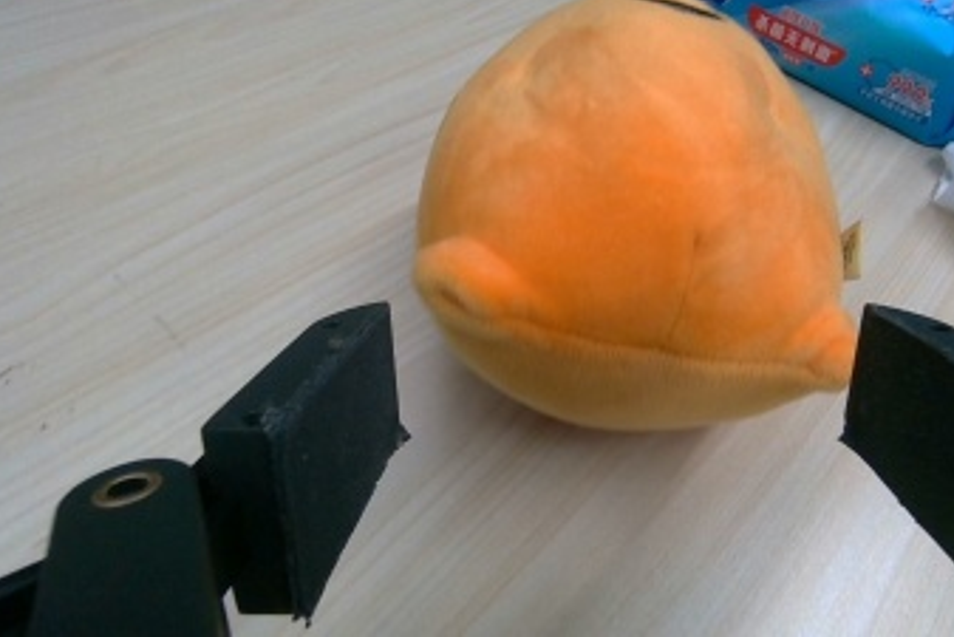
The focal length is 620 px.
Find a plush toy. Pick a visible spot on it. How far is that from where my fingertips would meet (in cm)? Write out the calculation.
Where the fingertips would meet: pixel (621, 338), depth ≈ 11.4 cm
Plush toy: pixel (629, 276), depth ≈ 13.3 cm
Forward = object depth - fingertip depth = 13.3 - 11.4 = 1.9 cm
Right of the fingertips ≈ 0.4 cm
Down from the fingertips ≈ -1.2 cm
Total distance = √(forward² + right² + down²) = √(1.9² + 0.4² + (-1.2)²) = 2.3 cm
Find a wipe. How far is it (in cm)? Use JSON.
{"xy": [912, 35], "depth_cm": 30.4}
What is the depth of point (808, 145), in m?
0.162
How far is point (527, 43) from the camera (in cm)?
15.8
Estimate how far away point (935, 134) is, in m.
0.323
